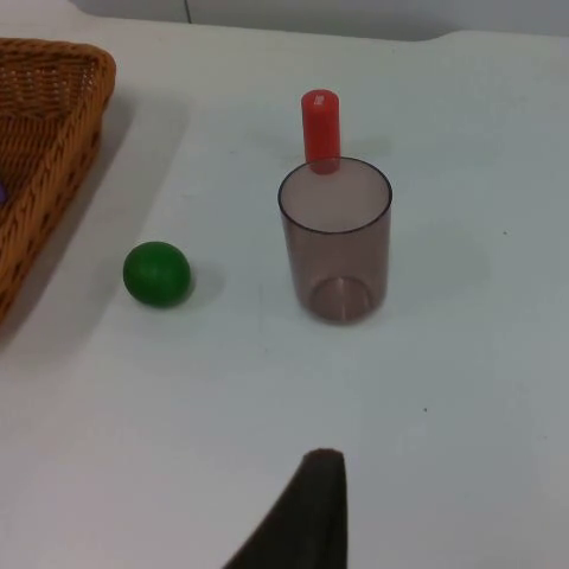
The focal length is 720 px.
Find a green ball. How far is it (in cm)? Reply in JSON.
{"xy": [157, 274], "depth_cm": 47.9}
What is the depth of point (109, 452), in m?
0.432
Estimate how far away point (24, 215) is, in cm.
47.9
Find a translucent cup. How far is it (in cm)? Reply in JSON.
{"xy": [334, 243], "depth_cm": 41.7}
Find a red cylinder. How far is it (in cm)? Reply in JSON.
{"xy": [320, 128], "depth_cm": 56.2}
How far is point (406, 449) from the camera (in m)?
0.434
